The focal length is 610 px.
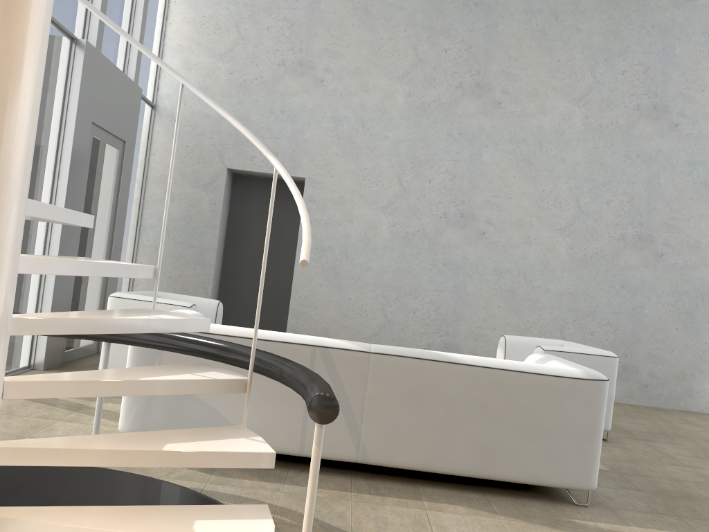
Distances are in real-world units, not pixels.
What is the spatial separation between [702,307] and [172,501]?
6.38 m

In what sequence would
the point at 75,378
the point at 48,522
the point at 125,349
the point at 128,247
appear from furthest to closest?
the point at 128,247, the point at 125,349, the point at 75,378, the point at 48,522

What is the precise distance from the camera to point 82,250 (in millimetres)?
5451

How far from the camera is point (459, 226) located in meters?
6.99

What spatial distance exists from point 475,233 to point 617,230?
162cm

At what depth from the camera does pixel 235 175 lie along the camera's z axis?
24.1 feet

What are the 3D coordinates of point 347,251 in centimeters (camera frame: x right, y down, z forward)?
(-8, -16, 698)

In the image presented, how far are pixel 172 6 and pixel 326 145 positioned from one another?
2362 millimetres

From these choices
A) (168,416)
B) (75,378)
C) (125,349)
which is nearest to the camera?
(75,378)

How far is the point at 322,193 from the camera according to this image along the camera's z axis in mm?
6989

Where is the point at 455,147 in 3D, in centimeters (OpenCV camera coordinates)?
(116, -136, 701)

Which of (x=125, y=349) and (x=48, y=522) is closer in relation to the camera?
(x=48, y=522)

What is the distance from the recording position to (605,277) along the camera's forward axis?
6999 mm

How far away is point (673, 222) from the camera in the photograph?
701 centimetres

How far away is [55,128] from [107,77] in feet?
2.73

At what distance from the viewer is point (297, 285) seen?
6.97 meters

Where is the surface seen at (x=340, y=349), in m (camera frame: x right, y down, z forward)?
(-0.07, 0.44, 3.24)

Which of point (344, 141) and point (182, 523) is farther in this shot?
point (344, 141)

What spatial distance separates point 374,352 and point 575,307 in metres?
4.45

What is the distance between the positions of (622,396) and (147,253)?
564 cm

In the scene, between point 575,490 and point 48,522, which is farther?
point 575,490

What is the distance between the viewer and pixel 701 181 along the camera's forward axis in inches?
276

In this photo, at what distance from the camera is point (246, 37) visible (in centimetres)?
701
